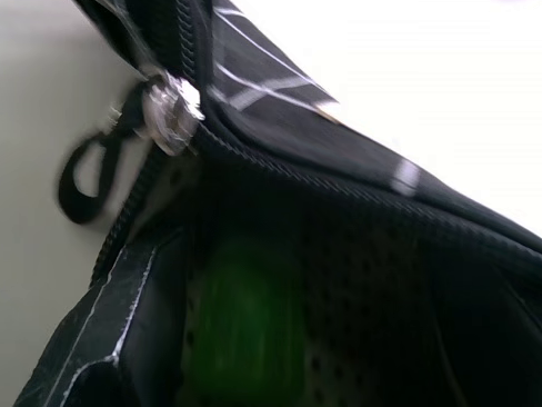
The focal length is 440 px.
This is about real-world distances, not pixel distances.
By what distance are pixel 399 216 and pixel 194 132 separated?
0.034m

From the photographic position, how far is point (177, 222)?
8.4cm

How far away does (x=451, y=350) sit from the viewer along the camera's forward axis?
82 millimetres

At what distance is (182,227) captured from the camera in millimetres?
84

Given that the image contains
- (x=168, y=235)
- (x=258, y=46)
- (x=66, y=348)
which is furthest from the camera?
(x=258, y=46)

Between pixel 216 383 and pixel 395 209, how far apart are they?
0.042 meters

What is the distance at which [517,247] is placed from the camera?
0.066 metres

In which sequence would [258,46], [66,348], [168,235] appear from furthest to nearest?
[258,46]
[168,235]
[66,348]

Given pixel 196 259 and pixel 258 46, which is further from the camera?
pixel 258 46

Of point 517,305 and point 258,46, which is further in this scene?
point 258,46

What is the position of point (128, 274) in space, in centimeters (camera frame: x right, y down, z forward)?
(-2.2, 1.1, 6.9)

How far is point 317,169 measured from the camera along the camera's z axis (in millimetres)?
71

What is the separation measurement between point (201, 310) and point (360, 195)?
3.7 centimetres

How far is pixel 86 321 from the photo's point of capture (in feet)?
0.201

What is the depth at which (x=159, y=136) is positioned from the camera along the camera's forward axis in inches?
2.77

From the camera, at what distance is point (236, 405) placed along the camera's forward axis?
7.4 cm

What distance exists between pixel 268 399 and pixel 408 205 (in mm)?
40

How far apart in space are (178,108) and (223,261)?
0.031 metres

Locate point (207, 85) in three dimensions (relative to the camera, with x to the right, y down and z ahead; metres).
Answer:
(-0.011, -0.020, 0.073)

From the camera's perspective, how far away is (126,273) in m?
0.070

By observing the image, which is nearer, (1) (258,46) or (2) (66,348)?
(2) (66,348)

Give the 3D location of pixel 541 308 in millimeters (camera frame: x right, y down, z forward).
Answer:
(40, 15, 64)
